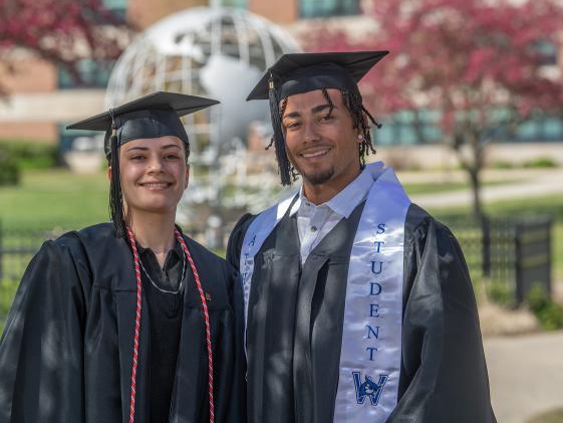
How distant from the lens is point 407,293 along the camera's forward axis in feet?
9.92

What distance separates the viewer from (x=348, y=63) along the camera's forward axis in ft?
11.0

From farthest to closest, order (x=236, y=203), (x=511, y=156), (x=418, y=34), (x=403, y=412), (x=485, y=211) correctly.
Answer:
(x=511, y=156) → (x=485, y=211) → (x=418, y=34) → (x=236, y=203) → (x=403, y=412)

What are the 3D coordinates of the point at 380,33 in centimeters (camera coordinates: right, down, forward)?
(181, -323, 1869)

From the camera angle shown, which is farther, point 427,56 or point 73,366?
point 427,56

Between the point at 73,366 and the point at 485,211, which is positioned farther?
the point at 485,211

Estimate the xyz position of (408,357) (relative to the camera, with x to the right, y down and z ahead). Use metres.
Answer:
(0.37, 0.42, 2.99)

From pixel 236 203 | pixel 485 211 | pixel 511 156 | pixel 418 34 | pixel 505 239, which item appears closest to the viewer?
pixel 505 239

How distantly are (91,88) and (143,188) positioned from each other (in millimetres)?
38234

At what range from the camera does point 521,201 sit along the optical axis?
24189 millimetres

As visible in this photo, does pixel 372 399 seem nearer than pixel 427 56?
Yes

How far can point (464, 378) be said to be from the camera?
9.77 ft

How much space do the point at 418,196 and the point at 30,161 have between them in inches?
667

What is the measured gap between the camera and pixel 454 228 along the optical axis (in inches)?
428

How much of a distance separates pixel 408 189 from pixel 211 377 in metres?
25.1

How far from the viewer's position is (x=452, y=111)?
718 inches

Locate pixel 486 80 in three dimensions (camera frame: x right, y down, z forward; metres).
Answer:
(3.76, -2.39, 18.88)

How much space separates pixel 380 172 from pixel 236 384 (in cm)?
83

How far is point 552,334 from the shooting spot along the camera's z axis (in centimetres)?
954

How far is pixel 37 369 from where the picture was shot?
301 cm

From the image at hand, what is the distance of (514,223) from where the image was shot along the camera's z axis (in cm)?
1038

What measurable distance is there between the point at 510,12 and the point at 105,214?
8855 mm

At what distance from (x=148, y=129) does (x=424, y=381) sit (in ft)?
3.76
